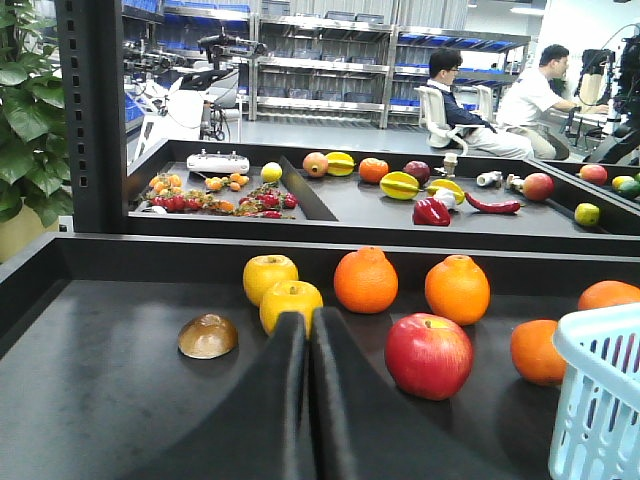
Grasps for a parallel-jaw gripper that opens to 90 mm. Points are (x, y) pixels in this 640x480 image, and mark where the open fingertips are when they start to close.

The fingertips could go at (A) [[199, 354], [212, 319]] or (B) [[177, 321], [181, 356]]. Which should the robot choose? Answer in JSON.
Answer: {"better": "A", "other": "slips"}

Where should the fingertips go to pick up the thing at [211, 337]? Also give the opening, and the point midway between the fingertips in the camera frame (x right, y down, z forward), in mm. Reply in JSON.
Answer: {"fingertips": [[175, 335], [242, 338]], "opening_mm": 83, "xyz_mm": [-122, 151, 628]}

